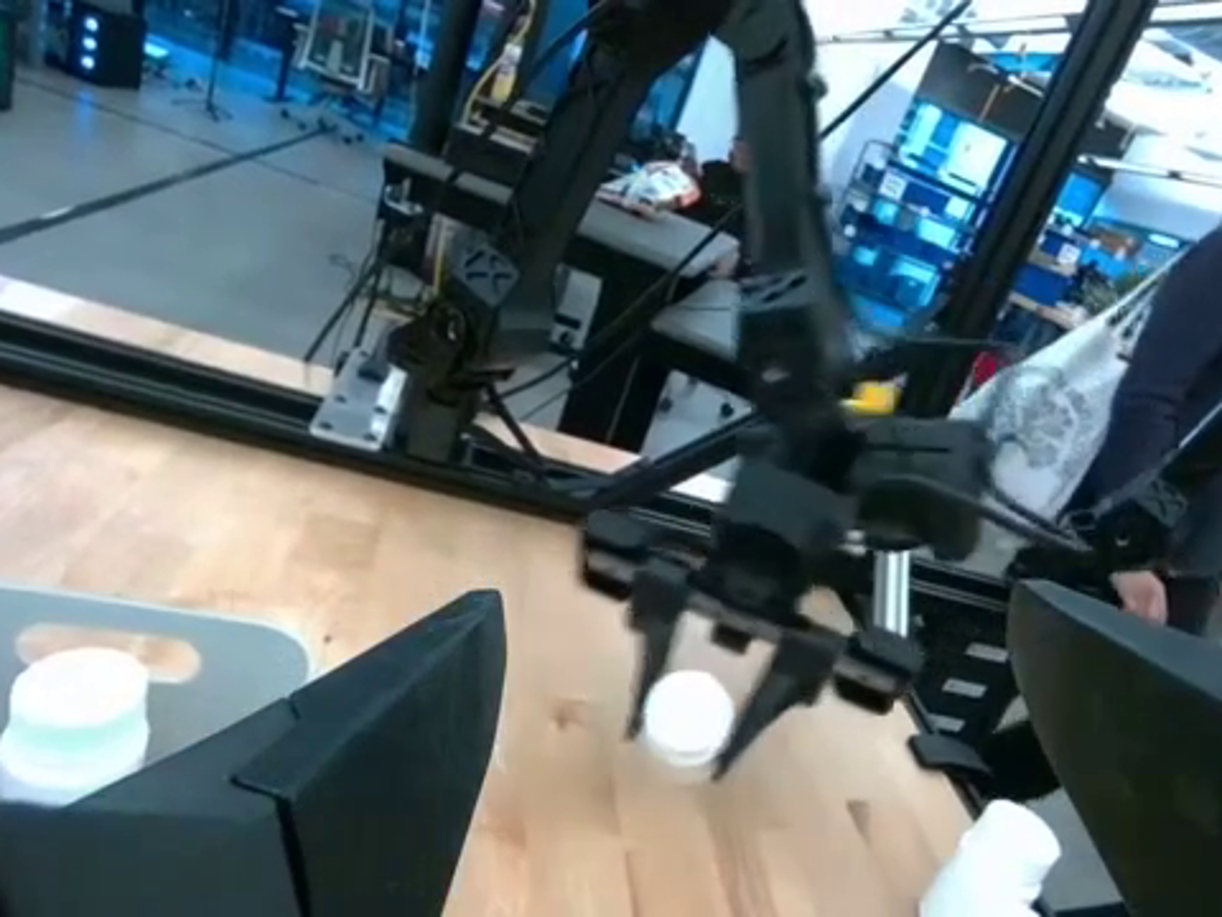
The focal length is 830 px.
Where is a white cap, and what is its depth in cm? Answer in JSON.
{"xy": [688, 711], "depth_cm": 37.5}
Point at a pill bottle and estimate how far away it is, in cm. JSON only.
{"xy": [72, 747], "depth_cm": 25.0}
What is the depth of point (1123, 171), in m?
4.505
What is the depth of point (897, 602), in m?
0.654
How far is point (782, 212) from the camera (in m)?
0.454
